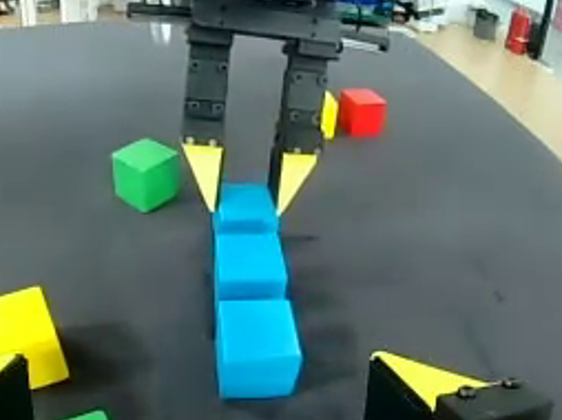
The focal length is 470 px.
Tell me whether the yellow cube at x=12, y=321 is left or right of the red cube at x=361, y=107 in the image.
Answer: Left.
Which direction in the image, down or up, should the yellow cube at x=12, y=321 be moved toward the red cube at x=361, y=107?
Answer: Up.
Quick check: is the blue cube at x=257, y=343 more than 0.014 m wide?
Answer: Yes.
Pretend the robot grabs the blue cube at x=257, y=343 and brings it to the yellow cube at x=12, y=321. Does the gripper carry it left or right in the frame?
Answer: Left.
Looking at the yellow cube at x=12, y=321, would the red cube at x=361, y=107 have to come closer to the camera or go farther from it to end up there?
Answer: Closer.
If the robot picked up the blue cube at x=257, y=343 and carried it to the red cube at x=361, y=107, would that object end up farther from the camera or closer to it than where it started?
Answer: Farther.
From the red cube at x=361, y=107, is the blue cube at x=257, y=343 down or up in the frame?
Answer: Down.
